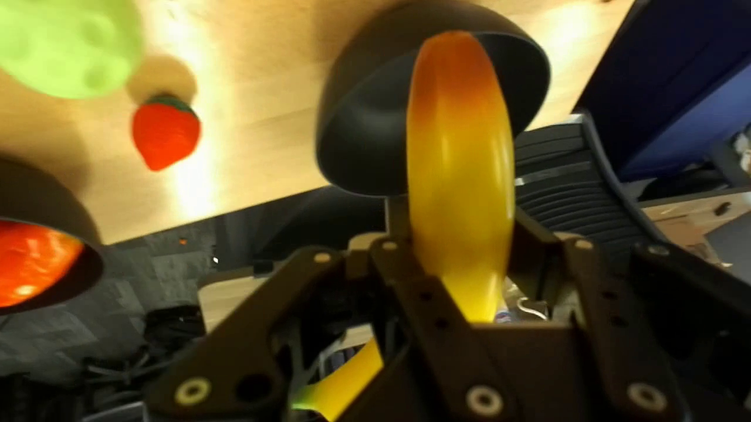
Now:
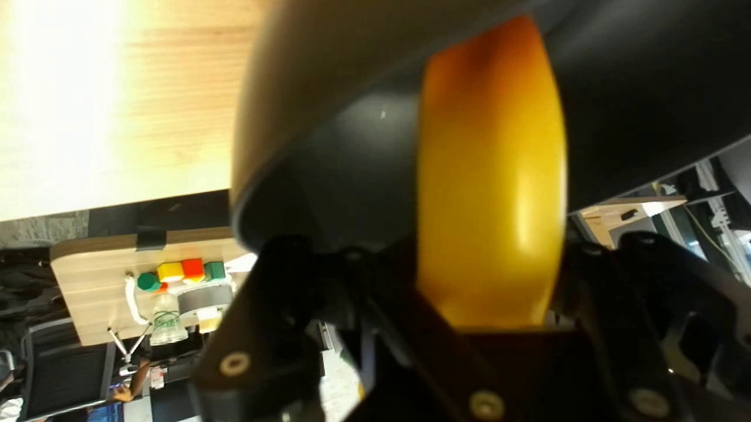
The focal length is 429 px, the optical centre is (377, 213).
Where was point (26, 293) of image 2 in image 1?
[172, 346]
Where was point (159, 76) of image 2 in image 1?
[255, 140]
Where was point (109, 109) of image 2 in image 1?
[238, 157]
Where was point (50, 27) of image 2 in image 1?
[219, 129]
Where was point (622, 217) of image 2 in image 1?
[715, 212]
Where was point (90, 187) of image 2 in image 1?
[231, 197]
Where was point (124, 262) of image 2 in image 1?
[246, 290]
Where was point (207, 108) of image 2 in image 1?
[275, 150]
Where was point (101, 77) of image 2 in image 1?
[235, 144]
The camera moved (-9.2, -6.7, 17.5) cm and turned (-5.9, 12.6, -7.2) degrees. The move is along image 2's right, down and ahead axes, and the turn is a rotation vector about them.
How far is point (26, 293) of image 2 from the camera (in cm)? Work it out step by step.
Match in image 1: (172, 346)
Lens distortion: small
Without the rotation = (172, 346) rotated by (5.9, -12.6, 7.2) degrees = (33, 279)
Parallax in y = 279 - 293 = -14 px
Pixels from centre = 279 - 213 = 66 px
Depth = (focal length × move down - pixels from centre × move ahead) / parallax = (429 × (-6.7) - 66 × 17.5) / (-14) = (-2874.3 - 1155) / (-14) = -4029.3 / (-14) = 287.8 cm
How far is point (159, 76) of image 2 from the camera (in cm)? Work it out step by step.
Match in image 1: (255, 140)
Lens distortion: small
Without the rotation = (255, 140) rotated by (5.9, -12.6, 7.2) degrees = (154, 61)
Parallax in y = 61 - 76 = -15 px
Pixels from centre = 61 - 213 = -152 px
Depth = (focal length × move down - pixels from centre × move ahead) / parallax = (429 × (-6.7) - (-152) × 17.5) / (-15) = (-2874.3 - (-2660)) / (-15) = -214.3 / (-15) = 14.3 cm
